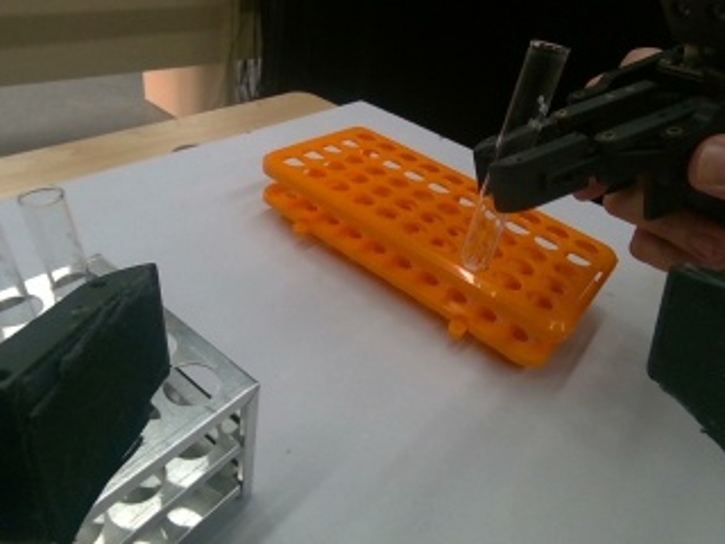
Pick the farther one: the point at column 397, row 132 or the point at column 703, row 506.

point at column 397, row 132

Check if the point at column 476, row 123 is closer to camera than the point at column 397, row 257.

No.

How far is the point at column 467, row 316 from the point at column 397, row 132 in meters? Just the number.

0.326

How long would a straight line from the point at column 397, row 257 to the point at column 100, row 279 be in meters? Just the number.

0.267

Determine the additional camera distance of the point at column 467, row 316 over the point at column 100, row 279. (Unit: meters) Just the number.

0.226

camera to the point at column 295, row 62 distance pls
(Unit: meters) Just the number.

1.421

